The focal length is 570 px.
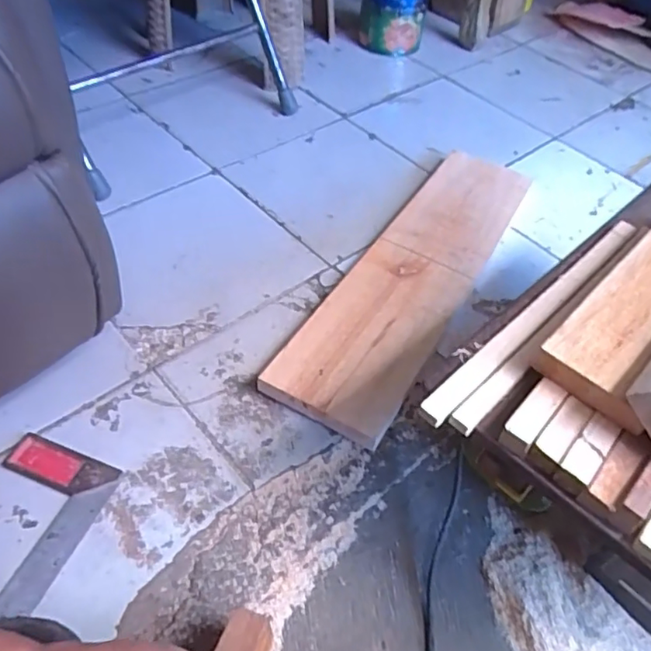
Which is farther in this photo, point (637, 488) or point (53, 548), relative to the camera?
point (53, 548)

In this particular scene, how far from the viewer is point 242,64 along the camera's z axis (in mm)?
1222

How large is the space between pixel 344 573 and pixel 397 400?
0.200m

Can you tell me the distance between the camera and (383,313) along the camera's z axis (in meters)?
0.756

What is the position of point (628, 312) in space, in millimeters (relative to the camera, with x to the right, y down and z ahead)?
(240, -10, 442)

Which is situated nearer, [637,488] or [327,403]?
[637,488]

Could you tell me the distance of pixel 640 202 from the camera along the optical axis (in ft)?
2.038

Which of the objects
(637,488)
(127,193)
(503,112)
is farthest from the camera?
(503,112)

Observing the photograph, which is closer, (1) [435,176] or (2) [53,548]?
(2) [53,548]

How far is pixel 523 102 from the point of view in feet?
3.968

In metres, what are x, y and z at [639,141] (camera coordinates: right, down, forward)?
(0.645, -0.377, 1.142)

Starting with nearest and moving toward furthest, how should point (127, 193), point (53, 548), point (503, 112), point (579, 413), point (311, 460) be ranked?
point (579, 413)
point (53, 548)
point (311, 460)
point (127, 193)
point (503, 112)

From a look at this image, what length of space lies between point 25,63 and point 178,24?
1060 millimetres

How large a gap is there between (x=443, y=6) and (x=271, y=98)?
0.644 metres

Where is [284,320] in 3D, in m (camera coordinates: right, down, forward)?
(-0.055, -0.006, 0.783)

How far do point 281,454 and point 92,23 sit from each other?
3.671 feet

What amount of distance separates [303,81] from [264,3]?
6.71 inches

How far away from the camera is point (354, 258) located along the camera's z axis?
85.7 centimetres

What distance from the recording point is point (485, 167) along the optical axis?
39.40 inches

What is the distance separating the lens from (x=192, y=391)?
696 millimetres

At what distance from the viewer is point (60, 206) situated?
52.8 centimetres

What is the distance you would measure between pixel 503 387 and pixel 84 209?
0.415m

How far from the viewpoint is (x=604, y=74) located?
4.339ft
